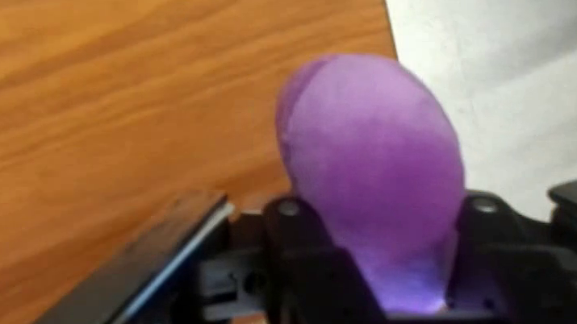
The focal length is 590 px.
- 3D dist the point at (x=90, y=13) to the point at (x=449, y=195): 226 mm
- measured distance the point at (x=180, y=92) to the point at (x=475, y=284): 237 mm
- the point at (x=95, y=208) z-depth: 320 mm
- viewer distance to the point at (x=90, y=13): 294 mm
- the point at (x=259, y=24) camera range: 320 mm
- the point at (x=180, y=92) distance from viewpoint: 317 mm
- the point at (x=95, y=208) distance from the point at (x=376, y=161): 225 mm
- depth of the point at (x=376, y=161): 134 mm
